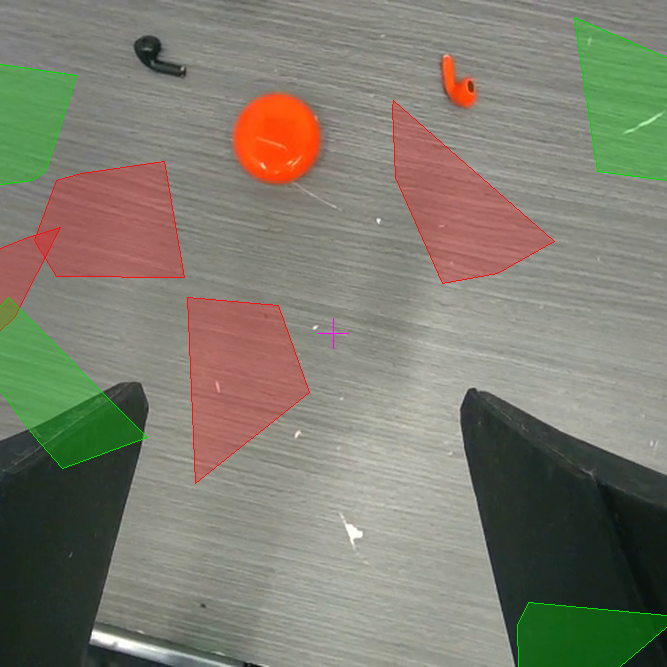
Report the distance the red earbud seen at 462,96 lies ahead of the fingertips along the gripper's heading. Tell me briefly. Approximately 21.5 centimeters.
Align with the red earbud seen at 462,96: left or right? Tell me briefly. My answer: right.
